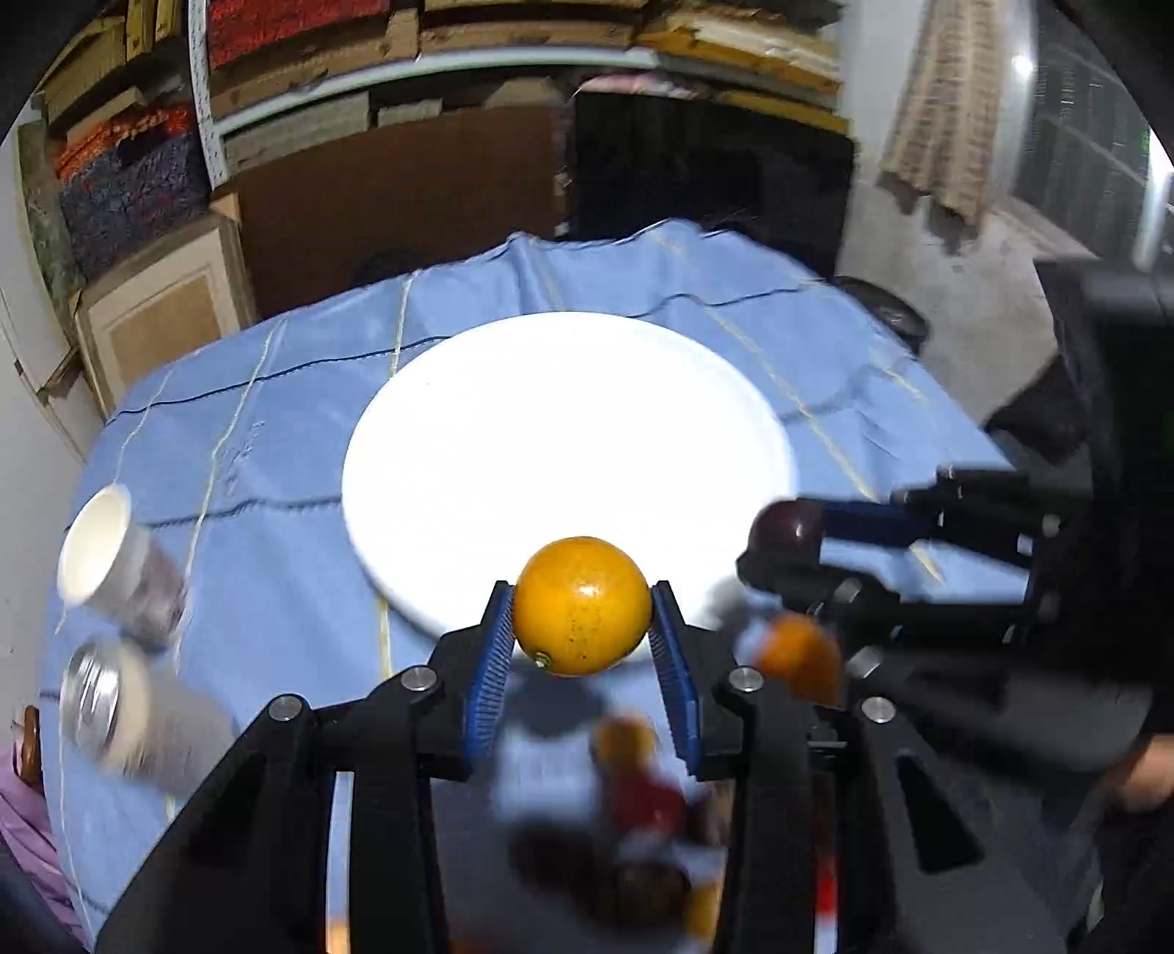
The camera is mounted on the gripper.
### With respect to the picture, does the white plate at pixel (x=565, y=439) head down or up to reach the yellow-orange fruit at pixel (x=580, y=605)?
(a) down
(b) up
a

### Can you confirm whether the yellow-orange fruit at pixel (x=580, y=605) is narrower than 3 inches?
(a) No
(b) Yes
b

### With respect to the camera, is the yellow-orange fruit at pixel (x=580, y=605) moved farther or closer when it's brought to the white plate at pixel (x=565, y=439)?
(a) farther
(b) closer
a

